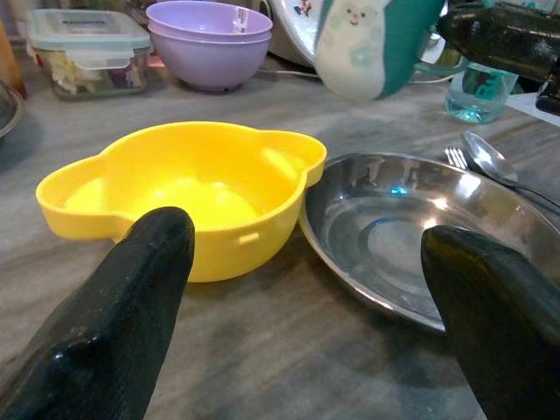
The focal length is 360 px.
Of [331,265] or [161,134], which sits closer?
[331,265]

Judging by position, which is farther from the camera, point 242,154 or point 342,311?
point 242,154

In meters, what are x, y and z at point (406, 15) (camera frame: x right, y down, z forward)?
(0.072, -0.117, 0.211)

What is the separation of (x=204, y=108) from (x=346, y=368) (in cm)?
30.7

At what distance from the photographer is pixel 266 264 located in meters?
0.205

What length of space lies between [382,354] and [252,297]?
7.0 cm

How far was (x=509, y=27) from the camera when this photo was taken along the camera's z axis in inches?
7.58

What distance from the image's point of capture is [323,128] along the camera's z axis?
372mm

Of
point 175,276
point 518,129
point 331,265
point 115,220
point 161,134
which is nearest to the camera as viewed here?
point 175,276

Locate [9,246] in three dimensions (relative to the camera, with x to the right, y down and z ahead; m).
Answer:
(-0.155, 0.020, 0.196)

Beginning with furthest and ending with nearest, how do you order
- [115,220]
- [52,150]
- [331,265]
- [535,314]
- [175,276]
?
[52,150] > [331,265] > [115,220] > [175,276] > [535,314]

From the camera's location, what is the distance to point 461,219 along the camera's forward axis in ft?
0.806

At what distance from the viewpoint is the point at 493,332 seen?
0.229ft

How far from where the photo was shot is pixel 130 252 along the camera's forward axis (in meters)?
0.071

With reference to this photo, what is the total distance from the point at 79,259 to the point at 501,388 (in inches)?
7.85

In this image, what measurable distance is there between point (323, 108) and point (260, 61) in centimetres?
9.3

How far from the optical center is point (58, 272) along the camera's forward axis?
0.609 feet

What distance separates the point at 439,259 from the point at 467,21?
18.0 centimetres

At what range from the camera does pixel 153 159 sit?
0.210m

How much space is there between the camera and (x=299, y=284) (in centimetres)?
19.6

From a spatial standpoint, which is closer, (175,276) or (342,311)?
(175,276)

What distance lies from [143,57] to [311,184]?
0.928 ft

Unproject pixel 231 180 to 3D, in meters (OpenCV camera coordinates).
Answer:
(-0.035, -0.020, 0.232)
